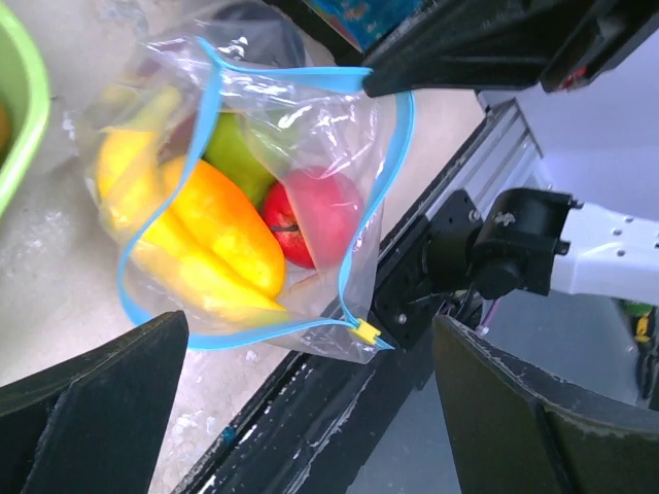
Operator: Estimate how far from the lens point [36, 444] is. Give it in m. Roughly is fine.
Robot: 0.07 m
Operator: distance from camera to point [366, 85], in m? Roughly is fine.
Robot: 0.21 m
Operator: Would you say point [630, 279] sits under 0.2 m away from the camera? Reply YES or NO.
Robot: NO
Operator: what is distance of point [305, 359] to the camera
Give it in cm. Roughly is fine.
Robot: 39 cm
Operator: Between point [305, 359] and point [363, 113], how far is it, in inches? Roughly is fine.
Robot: 9 in
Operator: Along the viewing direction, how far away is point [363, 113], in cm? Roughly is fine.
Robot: 23 cm
